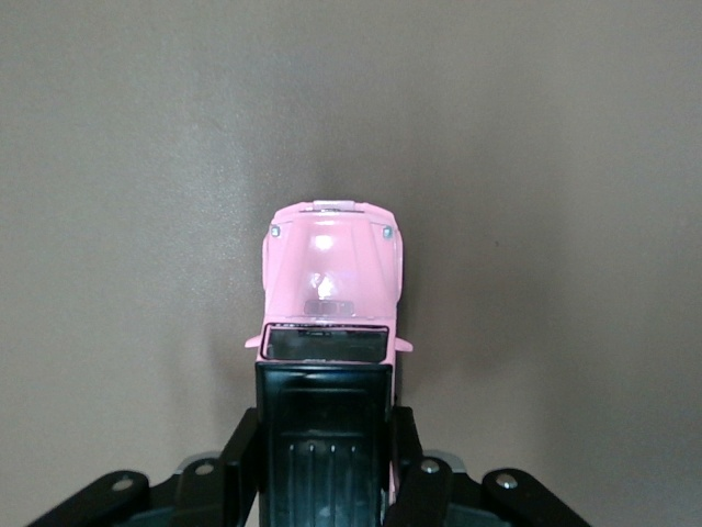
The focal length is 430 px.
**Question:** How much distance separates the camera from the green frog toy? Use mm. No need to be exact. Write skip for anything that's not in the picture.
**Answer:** skip

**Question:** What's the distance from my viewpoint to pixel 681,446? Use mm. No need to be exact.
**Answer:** 196mm

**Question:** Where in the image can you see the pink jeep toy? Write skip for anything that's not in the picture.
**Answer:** 329,279

